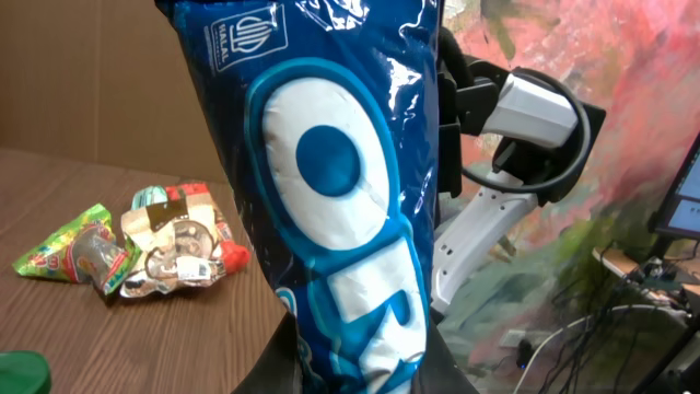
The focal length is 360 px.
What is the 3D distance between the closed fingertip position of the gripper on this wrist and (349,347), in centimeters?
3.6

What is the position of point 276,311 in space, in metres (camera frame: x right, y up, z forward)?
(-0.125, -0.190, 0.594)

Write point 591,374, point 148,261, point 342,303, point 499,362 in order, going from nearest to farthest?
point 342,303
point 148,261
point 591,374
point 499,362

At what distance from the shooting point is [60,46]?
0.716 m

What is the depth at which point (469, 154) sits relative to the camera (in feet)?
3.523

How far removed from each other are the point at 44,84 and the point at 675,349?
174.4 centimetres

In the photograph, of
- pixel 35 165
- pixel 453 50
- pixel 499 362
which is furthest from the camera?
pixel 499 362

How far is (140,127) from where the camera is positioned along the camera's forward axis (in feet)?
2.685

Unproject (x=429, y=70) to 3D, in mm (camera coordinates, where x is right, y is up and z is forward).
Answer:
(15, 24, 66)

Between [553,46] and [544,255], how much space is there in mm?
756

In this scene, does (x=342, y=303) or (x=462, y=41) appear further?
(x=462, y=41)

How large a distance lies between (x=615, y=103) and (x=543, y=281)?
70.4 cm

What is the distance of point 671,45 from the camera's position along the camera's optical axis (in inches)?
40.29

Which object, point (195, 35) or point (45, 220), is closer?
point (195, 35)

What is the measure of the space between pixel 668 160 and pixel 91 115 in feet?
5.778

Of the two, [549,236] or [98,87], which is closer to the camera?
[98,87]

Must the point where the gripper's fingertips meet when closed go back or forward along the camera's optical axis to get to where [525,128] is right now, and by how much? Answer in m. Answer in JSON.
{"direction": "forward", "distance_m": 0.275}

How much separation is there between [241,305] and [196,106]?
1.609 feet

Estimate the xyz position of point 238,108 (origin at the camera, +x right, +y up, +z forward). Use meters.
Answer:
(-0.019, 0.015, 0.060)

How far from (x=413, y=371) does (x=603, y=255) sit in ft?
5.170

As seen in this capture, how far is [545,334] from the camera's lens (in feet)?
5.094

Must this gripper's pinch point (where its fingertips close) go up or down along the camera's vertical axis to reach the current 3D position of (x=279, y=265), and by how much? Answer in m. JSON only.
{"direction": "up", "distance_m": 0.022}

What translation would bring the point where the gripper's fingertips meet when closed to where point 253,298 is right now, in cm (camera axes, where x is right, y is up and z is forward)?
(-16.6, -13.7, 50.9)

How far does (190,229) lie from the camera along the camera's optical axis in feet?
2.079

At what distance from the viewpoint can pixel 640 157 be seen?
1.206 metres

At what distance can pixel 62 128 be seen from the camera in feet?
2.581

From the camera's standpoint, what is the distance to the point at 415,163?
2.50 inches
